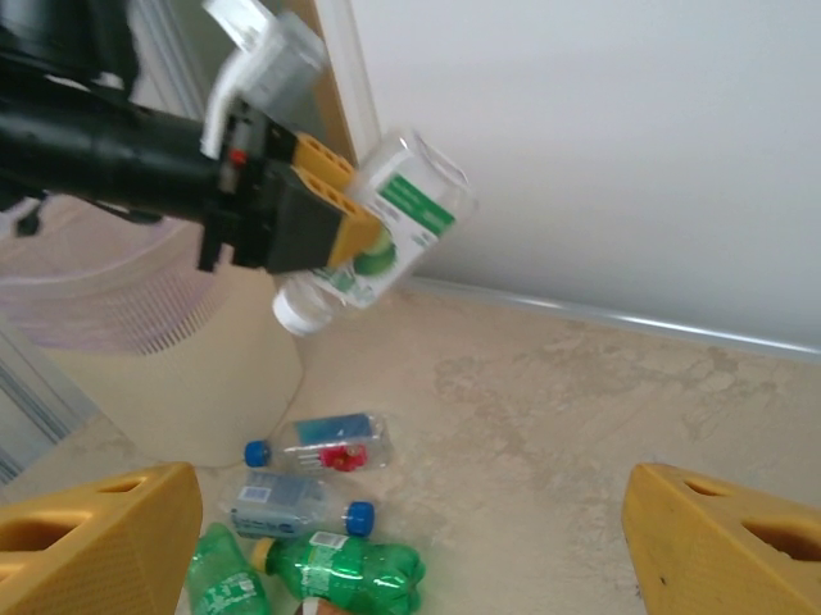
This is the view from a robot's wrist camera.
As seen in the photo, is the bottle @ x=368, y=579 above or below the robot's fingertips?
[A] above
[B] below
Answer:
B
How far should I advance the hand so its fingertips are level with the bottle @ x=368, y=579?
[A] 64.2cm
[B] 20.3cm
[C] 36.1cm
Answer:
B
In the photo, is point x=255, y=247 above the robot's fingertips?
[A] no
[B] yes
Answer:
B
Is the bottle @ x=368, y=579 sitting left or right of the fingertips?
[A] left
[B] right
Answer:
A
